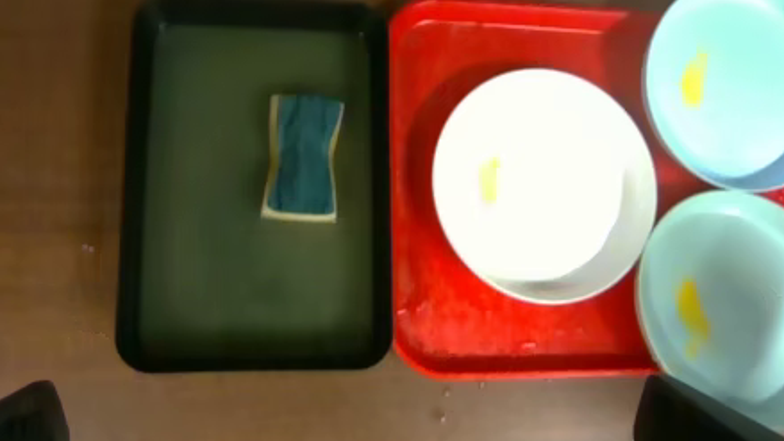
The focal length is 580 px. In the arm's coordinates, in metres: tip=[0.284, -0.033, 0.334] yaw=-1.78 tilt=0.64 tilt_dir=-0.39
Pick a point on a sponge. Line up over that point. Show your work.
Sponge: at (300, 197)
Spot straight below the gripper: (291, 330)
Gap right in the image ≈ 0.003 m
Gap up in the image ≈ 0.095 m
Image right, in the arm's axes = (cos(yaw), sin(yaw)) = (cos(-1.78), sin(-1.78)) = (-0.208, -0.978)
Image up, in the arm's axes = (-sin(yaw), cos(yaw)) = (0.978, -0.208)
Move = gap right × image right + gap up × image up = 0.003 × (-0.208, -0.978) + 0.095 × (0.978, -0.208) = (0.092, -0.023) m
Target = tip + move = (0.284, -0.033) + (0.092, -0.023) = (0.376, -0.056) m
Distance to move = √(0.092² + (-0.023)²) = 0.095 m
Already lined up (within 0.02 m)? 0.095 ≥ 0.02, so no
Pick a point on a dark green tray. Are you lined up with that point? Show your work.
Dark green tray: at (252, 293)
Spot straight below the gripper: (291, 330)
Gap right in the image ≈ -0.029 m
Gap up in the image ≈ 0.027 m
Image right, in the arm's axes = (cos(yaw), sin(yaw)) = (cos(-1.78), sin(-1.78)) = (-0.208, -0.978)
Image up, in the arm's axes = (-sin(yaw), cos(yaw)) = (0.978, -0.208)
Move = gap right × image right + gap up × image up = -0.029 × (-0.208, -0.978) + 0.027 × (0.978, -0.208) = (0.032, 0.023) m
Target = tip + move = (0.284, -0.033) + (0.032, 0.023) = (0.316, -0.010) m
Distance to move = √(0.032² + 0.023²) = 0.039 m
Lined up (within 0.02 m)? 0.039 ≥ 0.02, so no
